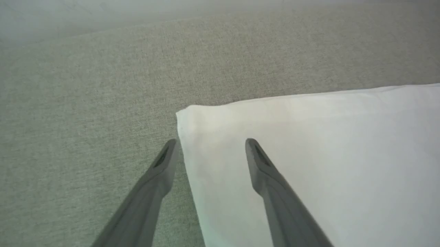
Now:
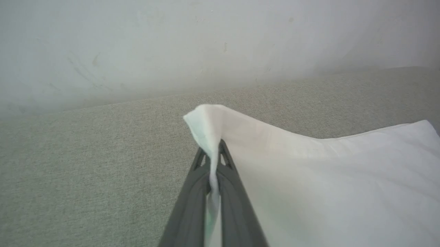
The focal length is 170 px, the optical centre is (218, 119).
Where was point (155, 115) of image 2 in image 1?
[152, 52]
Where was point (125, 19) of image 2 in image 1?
out of view
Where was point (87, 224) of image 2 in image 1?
[82, 202]
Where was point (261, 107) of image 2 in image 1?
[301, 44]
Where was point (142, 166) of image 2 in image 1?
[142, 126]
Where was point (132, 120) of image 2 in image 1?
[120, 59]
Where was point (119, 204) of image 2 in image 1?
[118, 176]
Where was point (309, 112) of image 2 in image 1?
[363, 56]
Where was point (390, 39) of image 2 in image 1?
out of view
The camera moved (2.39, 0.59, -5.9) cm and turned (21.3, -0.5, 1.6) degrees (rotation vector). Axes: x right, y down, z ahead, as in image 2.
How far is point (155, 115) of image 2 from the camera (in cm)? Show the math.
In image 1: (152, 52)
Lens distortion: small
Without the rotation = (152, 52) rotated by (-21.3, 0.5, -1.6) degrees = (157, 120)
Disparity in y = 120 - 115 = 5 px, too small to triangulate
Estimated depth ≈ 23.4 cm
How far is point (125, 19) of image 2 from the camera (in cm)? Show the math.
In image 1: out of view, so can't triangulate
Estimated depth ≈ 23.9 cm
